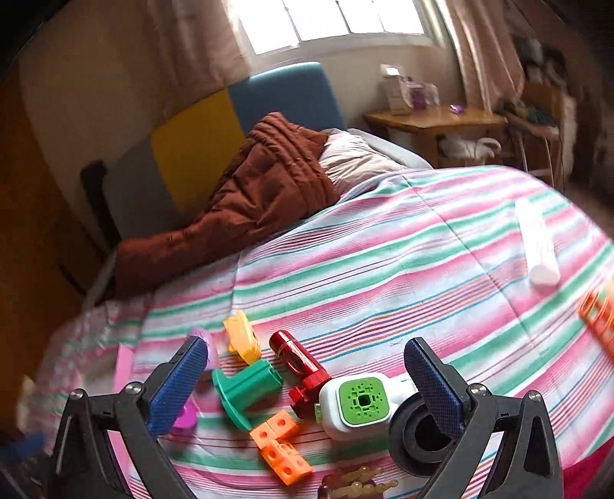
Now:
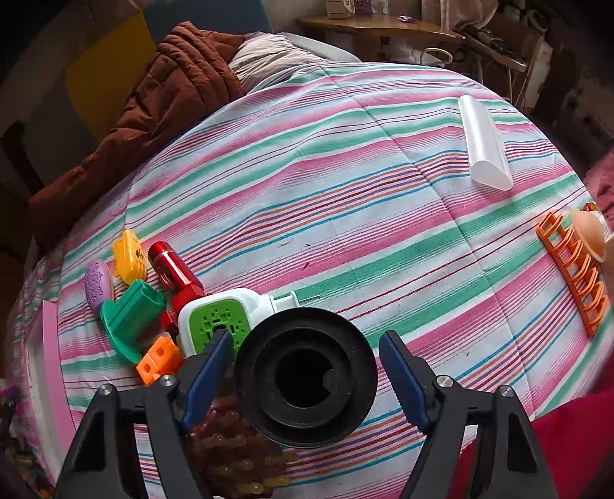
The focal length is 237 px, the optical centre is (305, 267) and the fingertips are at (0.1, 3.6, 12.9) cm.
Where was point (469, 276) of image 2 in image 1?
[528, 359]
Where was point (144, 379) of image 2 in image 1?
[258, 444]
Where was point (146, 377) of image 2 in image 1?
[262, 443]
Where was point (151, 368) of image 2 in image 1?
[268, 435]
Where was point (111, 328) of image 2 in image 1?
[227, 396]
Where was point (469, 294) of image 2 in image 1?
[529, 373]
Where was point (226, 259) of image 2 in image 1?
[346, 353]
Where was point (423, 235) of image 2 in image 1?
[496, 333]
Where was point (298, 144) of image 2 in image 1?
[399, 257]
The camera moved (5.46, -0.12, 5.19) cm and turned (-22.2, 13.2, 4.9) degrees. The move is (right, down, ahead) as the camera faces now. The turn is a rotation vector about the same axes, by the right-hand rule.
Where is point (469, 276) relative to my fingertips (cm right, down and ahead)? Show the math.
Same point in image 1: (528, 359)
Lens distortion: too large to triangulate
Estimated depth ≈ 14.8 cm
Right of the camera ≈ 12.4 cm
Down from the camera ≈ 0.6 cm
Offset = (right, down, depth) − fingertips = (12.4, 0.6, 14.8) − (0.1, 3.6, 12.9) = (12.3, -3.0, 1.9) cm
Would closing now pinch that exact spot? no
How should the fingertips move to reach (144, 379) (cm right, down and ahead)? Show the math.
Same point in image 1: (258, 444)
Lens distortion: too large to triangulate
Estimated depth ≈ 13.6 cm
Right of the camera ≈ -12.5 cm
Down from the camera ≈ 8.6 cm
Offset = (right, down, depth) − fingertips = (-12.5, 8.6, 13.6) − (0.1, 3.6, 12.9) = (-12.6, 5.0, 0.7) cm
Would closing now pinch that exact spot? no
